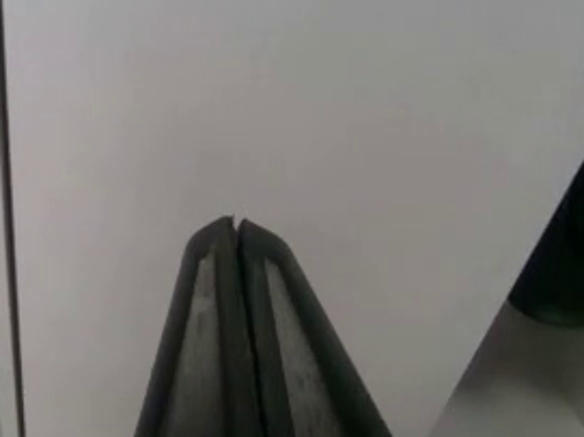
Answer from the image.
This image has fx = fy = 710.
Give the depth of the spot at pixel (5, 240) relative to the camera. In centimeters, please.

Depth: 22 cm.

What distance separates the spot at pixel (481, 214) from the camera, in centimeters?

Maybe 26 cm.

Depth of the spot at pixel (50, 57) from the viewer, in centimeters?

About 19 cm from the camera.

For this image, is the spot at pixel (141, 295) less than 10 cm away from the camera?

no

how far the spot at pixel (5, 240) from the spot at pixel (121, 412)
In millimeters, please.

The distance is about 104 mm.

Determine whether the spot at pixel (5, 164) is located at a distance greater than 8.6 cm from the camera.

yes

